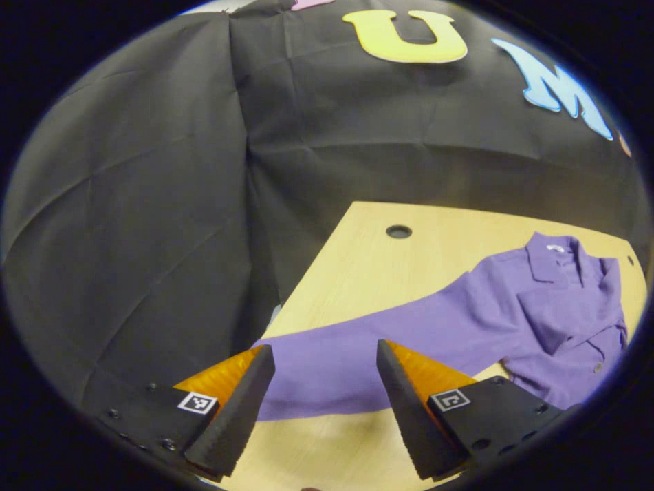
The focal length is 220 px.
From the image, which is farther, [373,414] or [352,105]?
[352,105]

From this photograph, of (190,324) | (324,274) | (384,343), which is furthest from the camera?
(190,324)

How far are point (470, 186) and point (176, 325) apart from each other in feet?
3.166

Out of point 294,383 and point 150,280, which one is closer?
point 294,383

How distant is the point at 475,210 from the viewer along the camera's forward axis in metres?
0.529

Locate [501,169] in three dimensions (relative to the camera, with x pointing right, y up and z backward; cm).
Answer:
(45.7, 23.0, -40.8)

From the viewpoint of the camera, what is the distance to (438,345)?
0.223 metres

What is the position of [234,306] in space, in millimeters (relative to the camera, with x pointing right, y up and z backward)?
(-370, -275, -790)

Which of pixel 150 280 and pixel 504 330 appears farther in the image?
pixel 150 280

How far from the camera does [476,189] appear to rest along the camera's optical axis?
0.490 metres

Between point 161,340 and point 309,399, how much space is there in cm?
53.4

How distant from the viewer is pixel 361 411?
0.164 meters

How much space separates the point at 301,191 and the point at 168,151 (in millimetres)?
497

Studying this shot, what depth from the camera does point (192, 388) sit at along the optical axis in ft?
0.227

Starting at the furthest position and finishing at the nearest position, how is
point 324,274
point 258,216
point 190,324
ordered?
point 258,216 > point 190,324 > point 324,274

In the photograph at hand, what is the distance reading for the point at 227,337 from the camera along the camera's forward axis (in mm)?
733

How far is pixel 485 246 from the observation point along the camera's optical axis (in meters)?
0.393

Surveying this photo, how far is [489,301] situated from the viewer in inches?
9.90

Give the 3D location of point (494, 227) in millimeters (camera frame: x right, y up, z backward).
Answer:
(429, 56, -445)

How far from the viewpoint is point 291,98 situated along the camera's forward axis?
58.1 cm

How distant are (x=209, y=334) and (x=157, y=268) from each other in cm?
34.1

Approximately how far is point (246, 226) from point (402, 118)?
2.404 ft

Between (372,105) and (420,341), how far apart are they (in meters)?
0.658
